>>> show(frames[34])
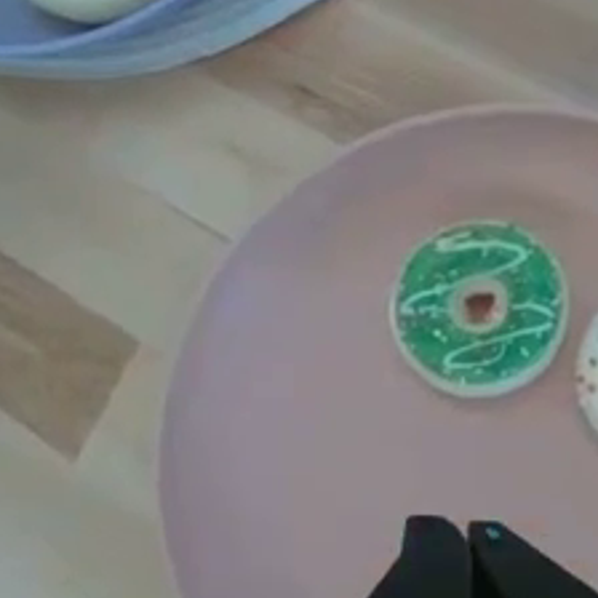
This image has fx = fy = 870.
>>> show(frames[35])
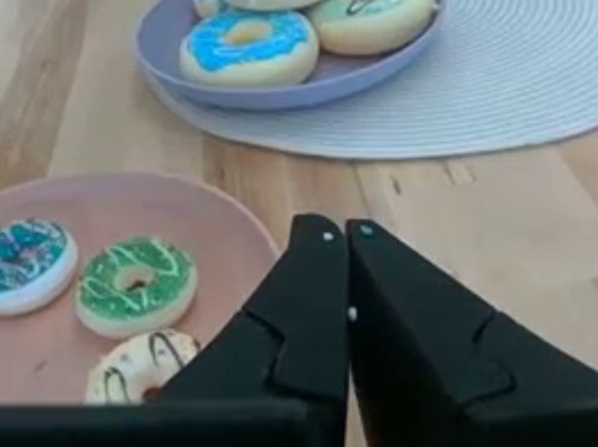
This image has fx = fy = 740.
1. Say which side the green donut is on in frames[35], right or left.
left
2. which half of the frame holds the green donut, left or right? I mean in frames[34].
right
